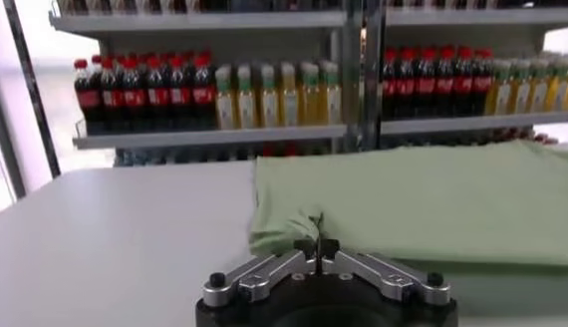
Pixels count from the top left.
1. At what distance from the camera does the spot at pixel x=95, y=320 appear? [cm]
26.1
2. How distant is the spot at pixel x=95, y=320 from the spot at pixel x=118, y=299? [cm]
2.3
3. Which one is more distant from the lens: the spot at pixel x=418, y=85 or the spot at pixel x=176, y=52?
spot at pixel x=176, y=52
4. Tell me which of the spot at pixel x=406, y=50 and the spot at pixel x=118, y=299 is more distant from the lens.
spot at pixel x=406, y=50
